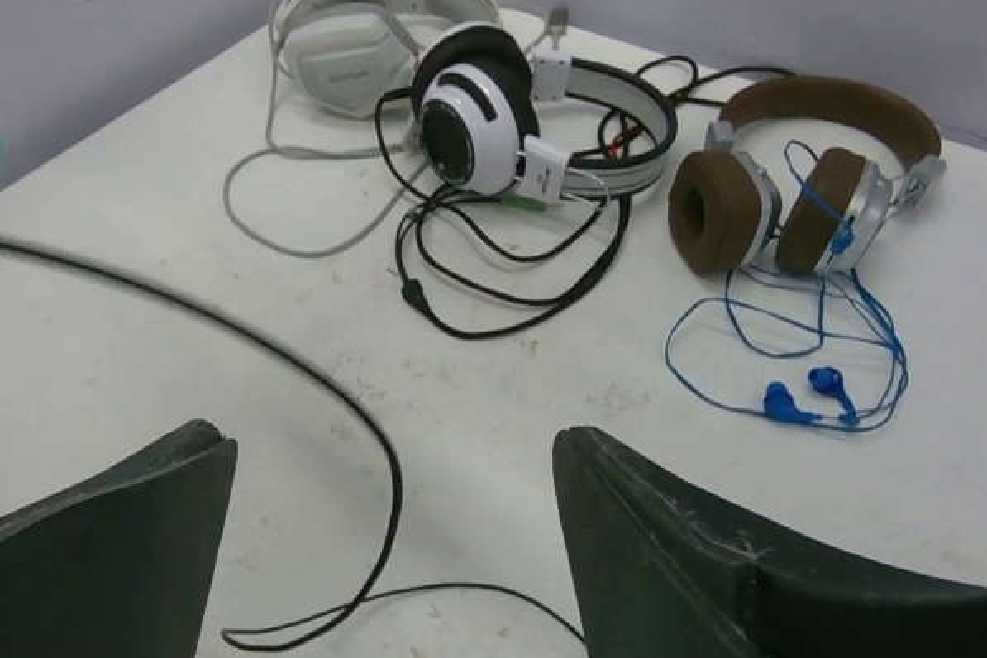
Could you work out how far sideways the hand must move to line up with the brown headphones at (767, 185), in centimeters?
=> Maybe 23.3 cm to the right.
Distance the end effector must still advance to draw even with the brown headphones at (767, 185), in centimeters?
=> Estimated 28.6 cm.
